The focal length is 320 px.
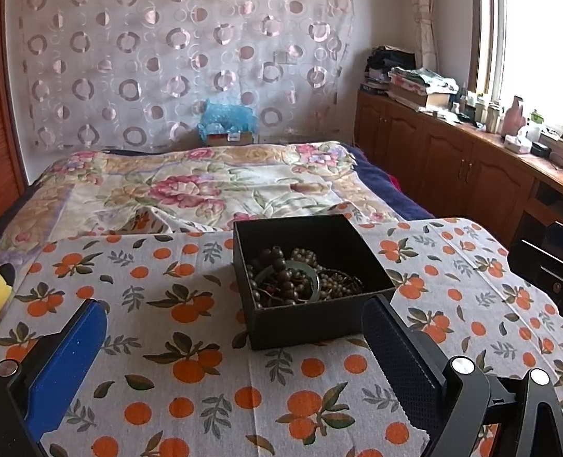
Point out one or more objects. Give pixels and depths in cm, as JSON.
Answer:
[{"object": "orange-print cloth", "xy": [214, 418], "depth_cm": 20.9}, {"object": "cluttered wooden cabinet run", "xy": [469, 164], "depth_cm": 137.2}, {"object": "circle-pattern curtain", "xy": [183, 39], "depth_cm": 167.8}, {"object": "black box", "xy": [307, 314], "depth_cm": 25.2}]

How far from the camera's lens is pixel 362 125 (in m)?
2.254

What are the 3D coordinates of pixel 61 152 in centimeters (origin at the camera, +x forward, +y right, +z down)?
(176.8, -149.8, -51.3)

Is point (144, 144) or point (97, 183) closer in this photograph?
point (97, 183)

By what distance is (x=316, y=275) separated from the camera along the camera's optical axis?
0.311 meters

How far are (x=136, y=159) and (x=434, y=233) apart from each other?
1278mm

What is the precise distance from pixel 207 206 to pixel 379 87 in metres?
1.653

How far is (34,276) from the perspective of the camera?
296mm

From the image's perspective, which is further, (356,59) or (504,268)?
(356,59)

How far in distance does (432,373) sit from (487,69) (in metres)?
2.231

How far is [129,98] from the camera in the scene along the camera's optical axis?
1759 millimetres

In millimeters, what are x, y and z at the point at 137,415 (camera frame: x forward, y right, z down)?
(198, -105, 148)

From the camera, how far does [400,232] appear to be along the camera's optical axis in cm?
44.8

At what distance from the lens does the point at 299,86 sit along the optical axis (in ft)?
6.721

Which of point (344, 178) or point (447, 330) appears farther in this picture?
point (344, 178)

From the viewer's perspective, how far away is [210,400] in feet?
0.730

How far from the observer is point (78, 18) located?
1.355 m

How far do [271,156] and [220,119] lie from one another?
779 millimetres
